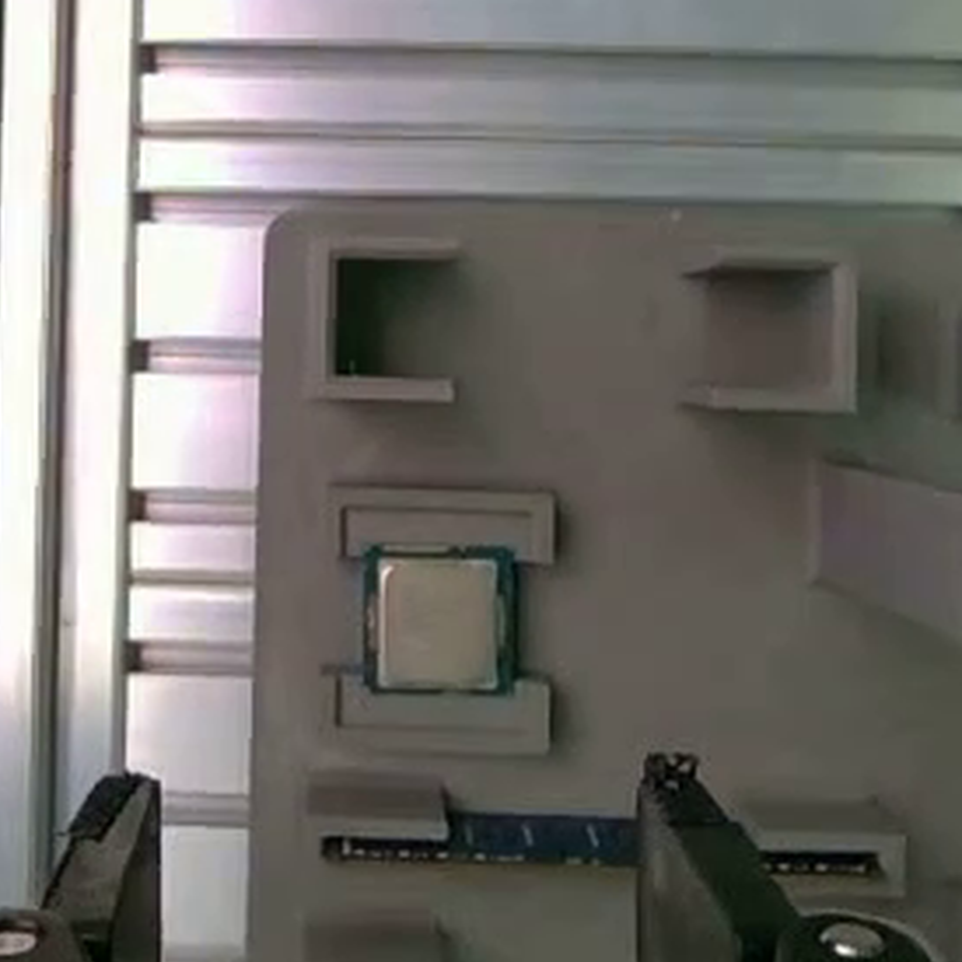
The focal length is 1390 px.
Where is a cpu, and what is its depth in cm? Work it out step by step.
Pixel: (435, 617)
Edges: (369, 624), (508, 624)
Apparent size = 508 - 369 = 139 px
Physical size ≈ 3.5 cm
Depth = focal length · physical size / apparent size = 1390 · 3.5 / 139 = 35.0 cm
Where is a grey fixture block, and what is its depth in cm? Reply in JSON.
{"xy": [669, 512], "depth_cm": 35.8}
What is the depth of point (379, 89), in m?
0.372
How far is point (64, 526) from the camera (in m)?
0.371
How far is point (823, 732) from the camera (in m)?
0.355
